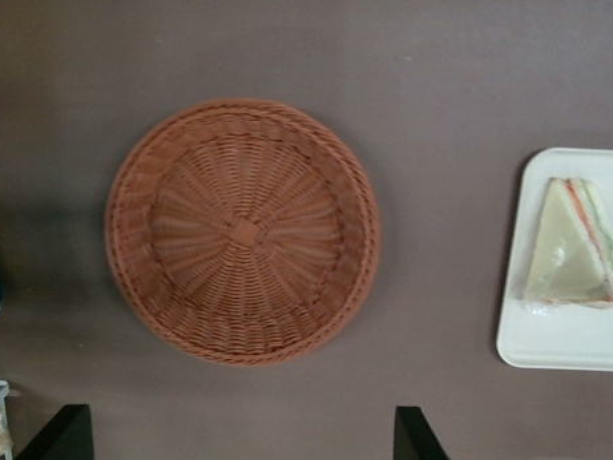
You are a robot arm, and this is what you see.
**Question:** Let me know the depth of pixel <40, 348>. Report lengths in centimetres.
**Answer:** 63.6

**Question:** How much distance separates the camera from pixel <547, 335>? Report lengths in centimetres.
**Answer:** 63.7

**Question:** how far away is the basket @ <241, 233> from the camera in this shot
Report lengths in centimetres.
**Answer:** 58.9

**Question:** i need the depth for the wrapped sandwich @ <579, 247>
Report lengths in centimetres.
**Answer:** 58.8

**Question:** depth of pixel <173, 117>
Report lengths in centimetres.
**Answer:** 52.1

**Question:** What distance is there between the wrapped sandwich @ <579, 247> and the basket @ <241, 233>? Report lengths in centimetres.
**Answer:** 38.0

